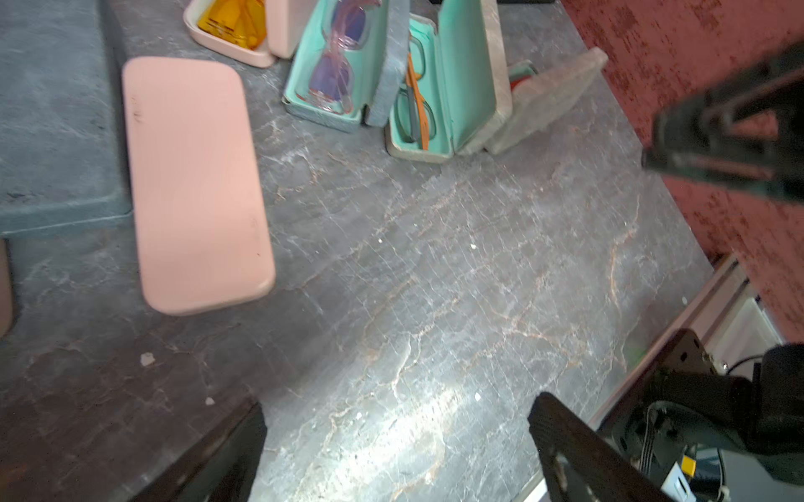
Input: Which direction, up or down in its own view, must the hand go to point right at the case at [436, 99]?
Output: up
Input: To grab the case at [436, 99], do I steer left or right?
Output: right
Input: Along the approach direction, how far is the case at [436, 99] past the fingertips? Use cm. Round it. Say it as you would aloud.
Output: twenty-seven centimetres
